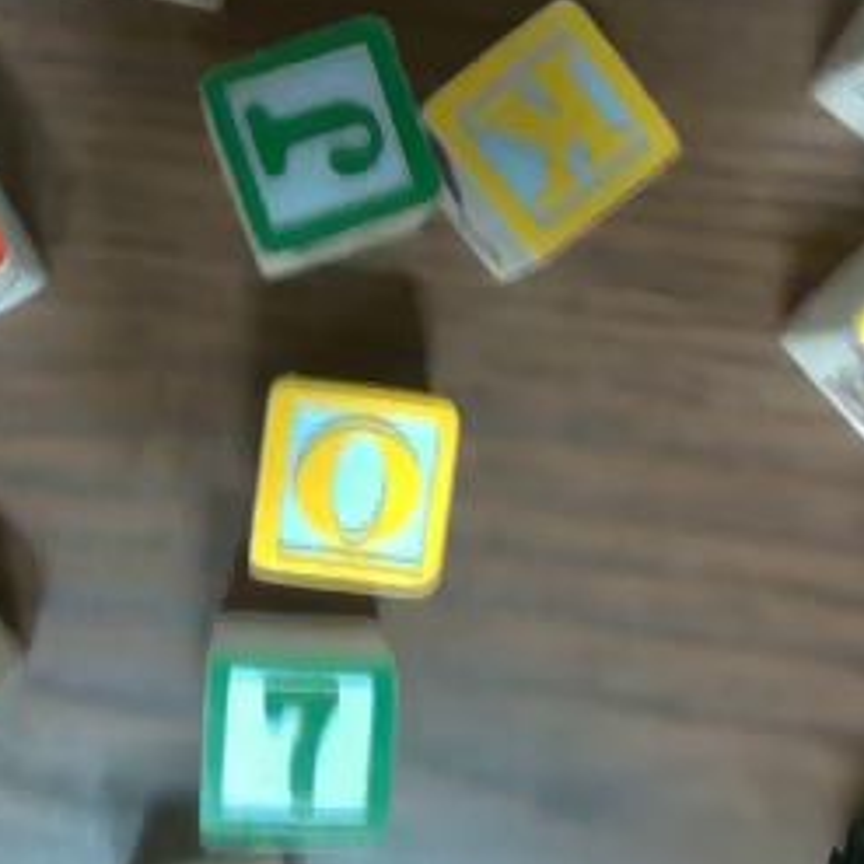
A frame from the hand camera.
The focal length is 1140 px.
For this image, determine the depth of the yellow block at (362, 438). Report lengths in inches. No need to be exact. About 7 inches.
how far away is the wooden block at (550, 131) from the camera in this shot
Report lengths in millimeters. About 175 millimeters.
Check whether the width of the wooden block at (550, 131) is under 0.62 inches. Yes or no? No.
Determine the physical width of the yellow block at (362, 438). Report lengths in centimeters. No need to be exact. About 3 centimeters.
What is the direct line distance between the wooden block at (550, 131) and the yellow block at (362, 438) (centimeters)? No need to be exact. About 6 centimeters.
